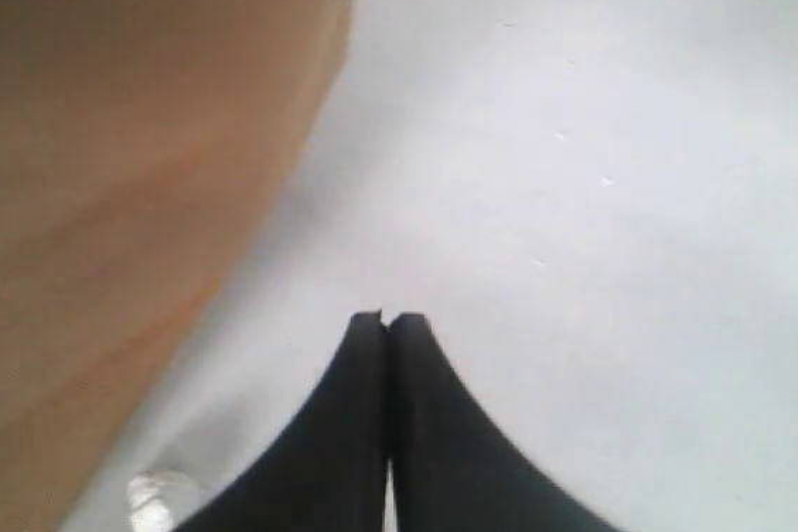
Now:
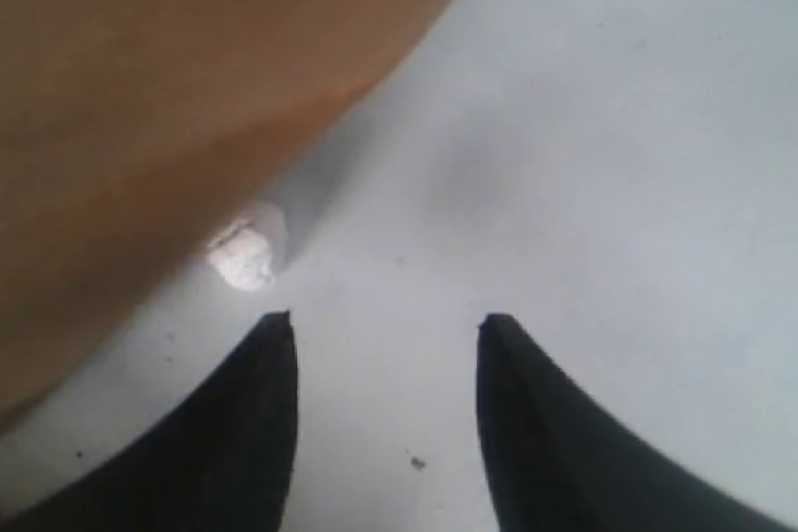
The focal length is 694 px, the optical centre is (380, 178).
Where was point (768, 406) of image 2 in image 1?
[609, 468]
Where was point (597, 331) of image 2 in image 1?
hidden
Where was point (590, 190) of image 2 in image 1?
[450, 320]
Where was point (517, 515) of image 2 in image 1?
on the gripper
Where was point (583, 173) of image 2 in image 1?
[443, 308]
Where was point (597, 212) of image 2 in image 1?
[457, 336]
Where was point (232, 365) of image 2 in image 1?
on the gripper
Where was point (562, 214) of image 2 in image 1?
hidden
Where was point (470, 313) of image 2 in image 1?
hidden
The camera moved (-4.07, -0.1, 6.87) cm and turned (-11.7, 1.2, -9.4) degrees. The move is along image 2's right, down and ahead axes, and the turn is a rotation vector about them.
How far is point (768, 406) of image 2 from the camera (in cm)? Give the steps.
Match in image 1: (609, 468)
Lens distortion: small
Corrected for the turn = (609, 468) rotated by (11.7, -1.2, 9.4) degrees = (543, 341)
Shift in x = 543 - 768 = -225 px
Pixels from centre = 543 - 380 = 163 px
Depth = (focal length · move right - pixels from centre · move ahead) / shift = (694 · (-4.07) - 163 · 6.87) / (-225) = (-2824.58 - 1119.81) / (-225) = -3944.39 / (-225) = 17.5 cm
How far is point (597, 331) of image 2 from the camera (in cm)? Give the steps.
Match in image 1: hidden, so can't triangulate
Depth ≈ 17.3 cm
